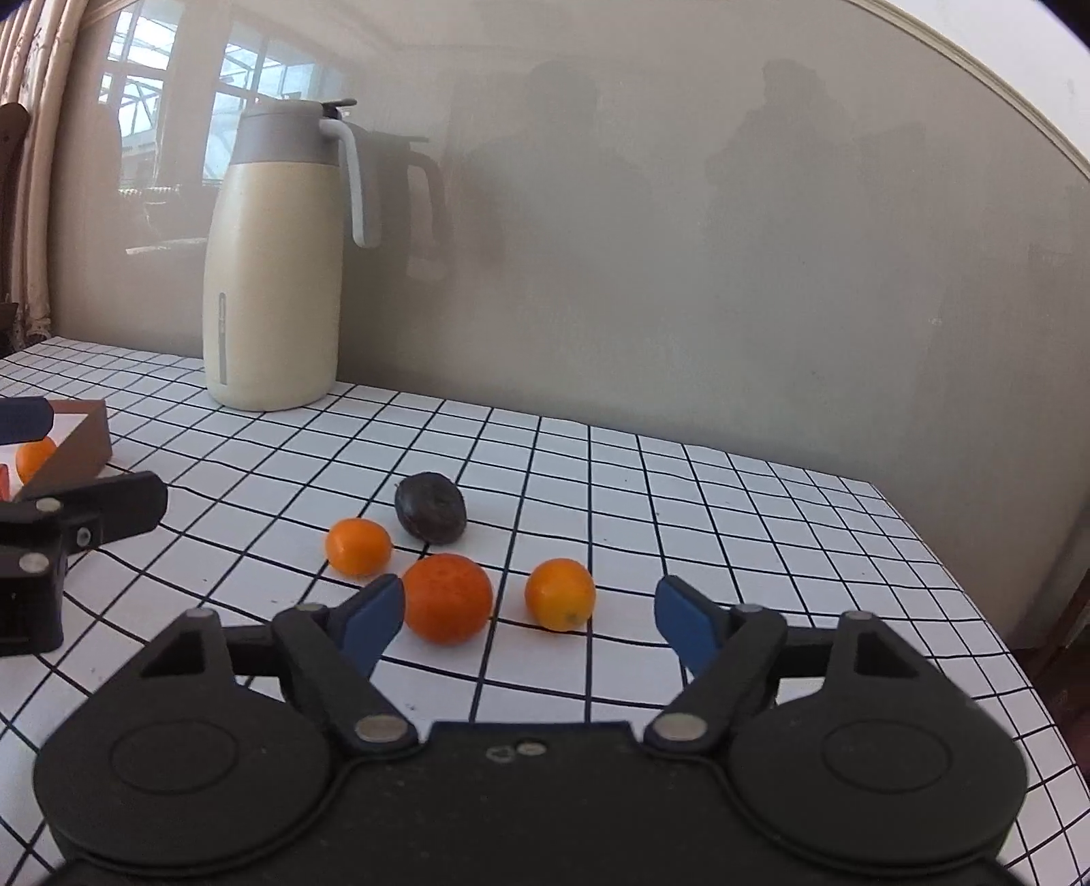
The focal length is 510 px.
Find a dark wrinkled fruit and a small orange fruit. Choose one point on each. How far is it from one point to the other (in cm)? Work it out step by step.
Dark wrinkled fruit: at (429, 506), depth ~ 27.7 cm
Small orange fruit: at (562, 585), depth ~ 23.0 cm
Difference in the image plane ~ 7.7 cm
Depth difference = 27.7 - 23.0 = 4.7 cm
Straight-line distance = sqrt(difference in the image plane**2 + depth difference**2) = sqrt(7.7**2 + 4.7**2) = 9.0 cm
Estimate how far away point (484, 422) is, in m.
0.455
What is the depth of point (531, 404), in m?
0.514
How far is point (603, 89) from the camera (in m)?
0.380
